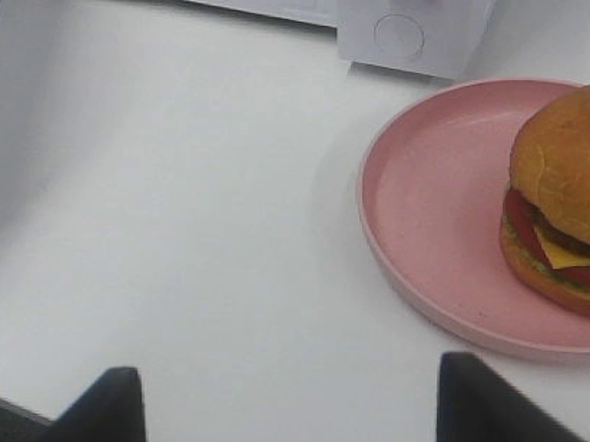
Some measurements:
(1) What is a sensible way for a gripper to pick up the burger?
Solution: Grip it gently around the sides and keep it level so the layers don't slide apart.
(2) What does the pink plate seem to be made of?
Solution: Probably plastic
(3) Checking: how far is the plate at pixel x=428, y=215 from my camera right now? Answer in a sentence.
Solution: In camera coordinates, the plate at pixel x=428, y=215 has a depth of 44.2 cm.
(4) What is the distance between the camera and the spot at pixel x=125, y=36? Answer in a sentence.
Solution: From the viewpoint of this photo, the spot at pixel x=125, y=36 is 59.7 cm away.
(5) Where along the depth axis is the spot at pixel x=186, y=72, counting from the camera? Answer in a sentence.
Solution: The depth at the spot at pixel x=186, y=72 is 56.2 cm.
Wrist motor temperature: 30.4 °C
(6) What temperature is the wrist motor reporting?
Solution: The wrist motor is reporting 30.4 °C.
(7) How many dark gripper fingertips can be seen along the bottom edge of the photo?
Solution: Two dark gripper fingertips can be seen.
